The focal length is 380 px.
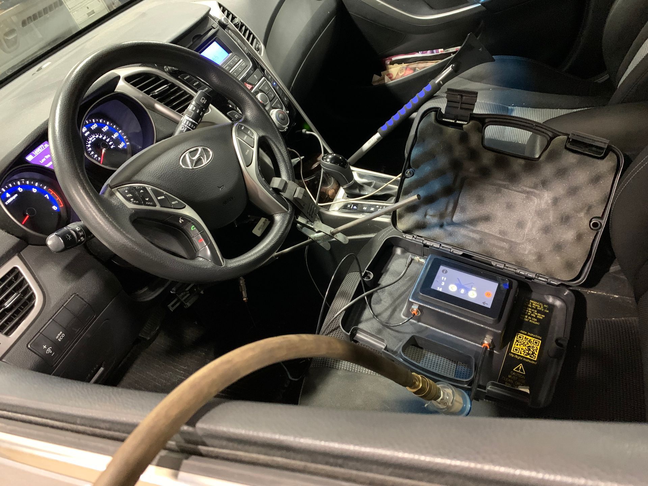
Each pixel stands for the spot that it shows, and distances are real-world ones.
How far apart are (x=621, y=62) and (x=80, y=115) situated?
1351 mm

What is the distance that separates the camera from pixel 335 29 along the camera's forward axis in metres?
1.40

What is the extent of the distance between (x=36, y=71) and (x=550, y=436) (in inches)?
50.3

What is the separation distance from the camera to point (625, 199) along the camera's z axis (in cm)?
72

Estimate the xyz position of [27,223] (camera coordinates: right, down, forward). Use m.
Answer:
(-0.54, -0.03, 0.69)

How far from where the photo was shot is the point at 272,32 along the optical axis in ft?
3.99

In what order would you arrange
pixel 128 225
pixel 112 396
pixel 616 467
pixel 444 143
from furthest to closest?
pixel 444 143, pixel 128 225, pixel 112 396, pixel 616 467

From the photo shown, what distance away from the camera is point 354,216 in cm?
109

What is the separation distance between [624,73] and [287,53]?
94 centimetres

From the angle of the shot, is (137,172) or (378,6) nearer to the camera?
(137,172)

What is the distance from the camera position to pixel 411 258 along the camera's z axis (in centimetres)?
100

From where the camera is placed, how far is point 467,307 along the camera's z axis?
0.83 metres

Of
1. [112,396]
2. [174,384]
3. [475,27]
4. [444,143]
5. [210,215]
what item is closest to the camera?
[112,396]

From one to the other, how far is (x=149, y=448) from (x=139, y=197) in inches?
16.9

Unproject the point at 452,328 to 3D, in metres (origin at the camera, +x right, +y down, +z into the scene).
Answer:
(0.28, 0.19, 0.85)

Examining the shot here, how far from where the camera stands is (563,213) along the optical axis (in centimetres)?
87

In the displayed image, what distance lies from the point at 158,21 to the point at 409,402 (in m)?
1.12

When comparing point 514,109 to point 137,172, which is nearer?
point 137,172

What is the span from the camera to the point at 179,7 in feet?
3.42

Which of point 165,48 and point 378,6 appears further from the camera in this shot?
point 378,6

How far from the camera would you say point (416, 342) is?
881 millimetres

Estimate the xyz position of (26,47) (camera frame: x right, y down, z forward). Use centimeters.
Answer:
(-79, -52, 101)

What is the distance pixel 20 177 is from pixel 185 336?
692 millimetres
